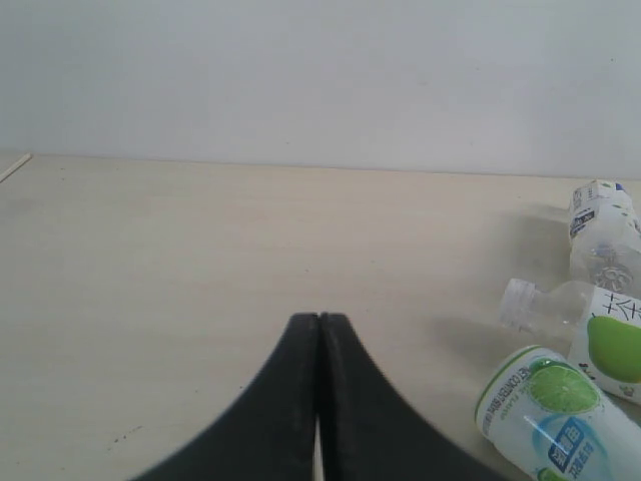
The point at (97, 325) — depth?
(1) 408 mm
(2) 829 mm
(1)
how far between the point at (405, 213) and the point at (49, 131)
(1) 489 mm
(2) 1041 mm
(1)
Please report the distance between the lens and the green-fruit bottles located at (546, 415).
(1) 418 mm
(2) 650 mm
(3) 269 mm
(3)
Compute the norm of the vector from the point at (30, 202) to the green-fruit bottles located at (546, 415).
(1) 4746 mm
(2) 2340 mm
(3) 569 mm
(4) 1154 mm
(3)
Depth of the point at (30, 202) from the viewer?
(1) 581 mm
(2) 289 mm
(3) 1171 mm
(1)
Judging by depth only, is the point at (493, 75) nearer to the viewer than the point at (453, 463)?
(1) No
(2) Yes
(1)
How far into the scene is the point at (485, 146), counting from the camera?
(1) 681 mm
(2) 1255 mm
(1)
